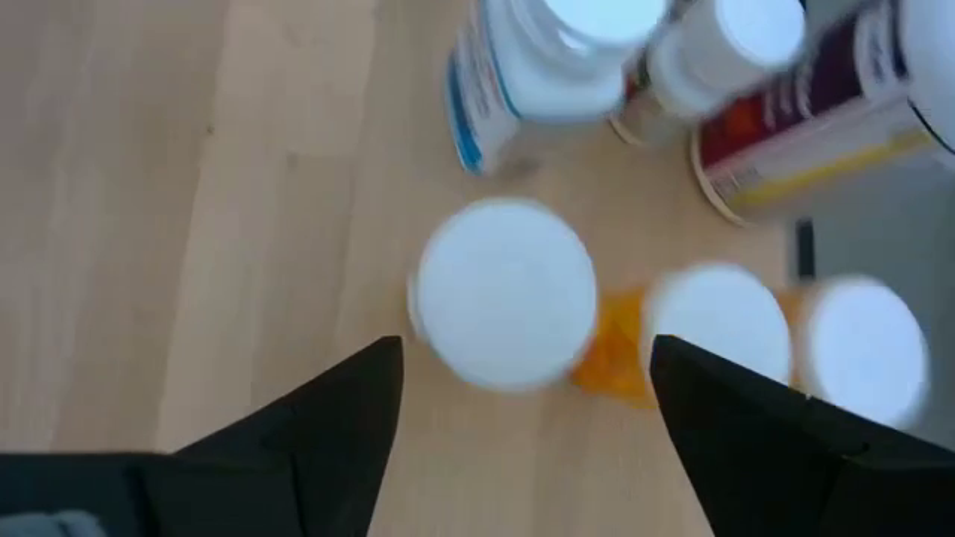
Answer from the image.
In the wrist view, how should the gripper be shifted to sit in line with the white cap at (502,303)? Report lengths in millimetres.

Jog 5 millimeters to the left and 6 millimeters up.

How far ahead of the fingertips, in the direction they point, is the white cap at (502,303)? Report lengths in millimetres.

About 14 millimeters.

